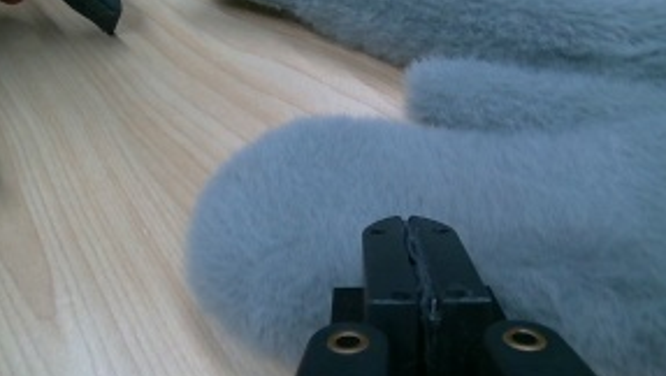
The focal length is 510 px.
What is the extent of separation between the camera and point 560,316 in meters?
0.113

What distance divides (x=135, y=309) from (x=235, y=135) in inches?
2.89

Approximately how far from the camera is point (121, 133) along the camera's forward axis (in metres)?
0.206

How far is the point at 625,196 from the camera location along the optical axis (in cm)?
14.3

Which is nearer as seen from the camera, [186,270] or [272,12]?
[186,270]

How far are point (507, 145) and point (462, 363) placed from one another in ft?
0.340

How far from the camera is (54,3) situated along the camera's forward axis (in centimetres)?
26.8

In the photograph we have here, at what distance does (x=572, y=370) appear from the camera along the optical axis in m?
0.060

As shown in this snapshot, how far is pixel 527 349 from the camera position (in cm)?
6.5

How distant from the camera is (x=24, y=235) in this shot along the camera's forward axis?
18.3cm

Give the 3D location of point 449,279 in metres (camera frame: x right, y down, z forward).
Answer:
(0.019, 0.015, 0.080)

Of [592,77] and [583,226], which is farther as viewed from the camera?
[592,77]

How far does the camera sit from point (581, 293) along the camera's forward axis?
0.383 feet

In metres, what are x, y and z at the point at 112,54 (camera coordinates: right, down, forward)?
(-0.099, -0.060, 0.237)

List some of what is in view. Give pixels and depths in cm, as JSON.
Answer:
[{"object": "slanted mitten", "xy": [588, 233], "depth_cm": 13.2}]

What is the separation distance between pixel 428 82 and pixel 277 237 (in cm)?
7.8

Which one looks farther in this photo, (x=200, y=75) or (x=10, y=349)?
(x=200, y=75)

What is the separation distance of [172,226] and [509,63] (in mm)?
129
